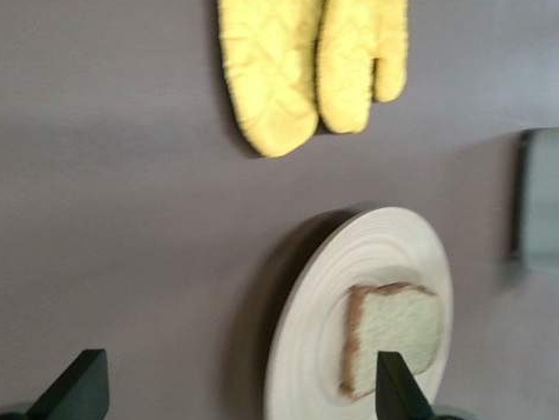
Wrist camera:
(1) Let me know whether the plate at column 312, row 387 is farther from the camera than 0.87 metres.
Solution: No.
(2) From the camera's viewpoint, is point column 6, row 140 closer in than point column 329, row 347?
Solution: Yes.
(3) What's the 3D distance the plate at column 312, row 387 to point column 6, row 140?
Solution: Roughly 0.340 metres.
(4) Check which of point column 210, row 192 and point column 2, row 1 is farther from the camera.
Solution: Point column 210, row 192.
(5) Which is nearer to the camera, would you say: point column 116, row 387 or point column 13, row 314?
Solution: Point column 13, row 314.
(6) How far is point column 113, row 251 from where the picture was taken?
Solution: Roughly 0.309 metres.
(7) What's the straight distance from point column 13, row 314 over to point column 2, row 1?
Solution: Roughly 0.182 metres.
